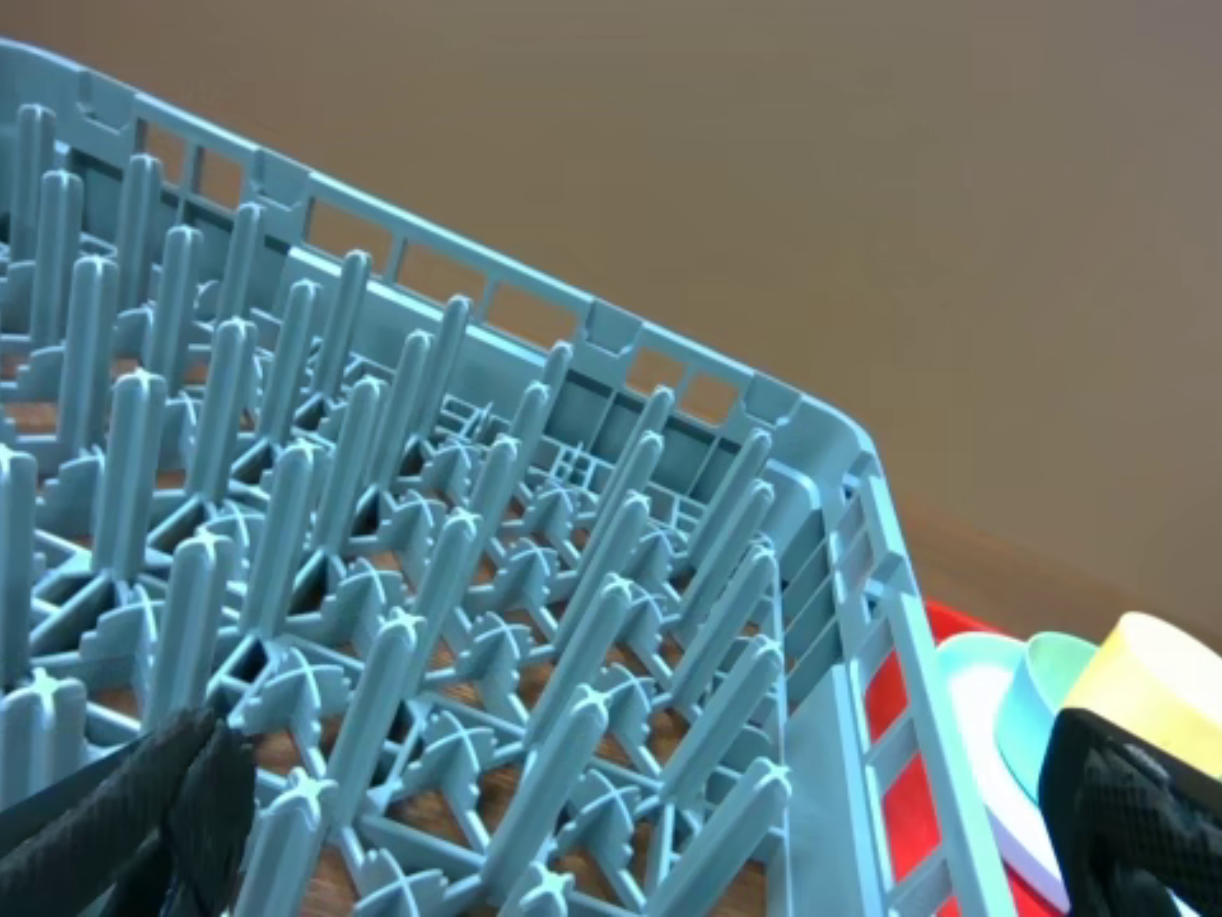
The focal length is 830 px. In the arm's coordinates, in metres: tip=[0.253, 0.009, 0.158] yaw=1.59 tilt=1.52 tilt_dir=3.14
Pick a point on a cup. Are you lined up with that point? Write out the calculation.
Cup: at (1169, 694)
Where the gripper would land if lowered straight down: below the picture
Offset right in the picture ≈ 0.284 m
Offset up in the picture ≈ 0.197 m
Picture right, in the arm's axes = (cos(yaw), sin(yaw)) = (cos(1.59), sin(1.59)) = (-0.019, 1.000)
Picture up, in the arm's axes = (-sin(yaw), cos(yaw)) = (-1.000, -0.019)
Move = offset right × picture right + offset up × picture up = 0.284 × (-0.019, 1.000) + 0.197 × (-1.000, -0.019) = (-0.202, 0.280) m
Target = tip + move = (0.253, 0.009) + (-0.202, 0.280) = (0.051, 0.289) m
Length of the move = √((-0.202)² + 0.280²) = 0.345 m
Lined up (within 0.02 m)? 0.345 ≥ 0.02, so no
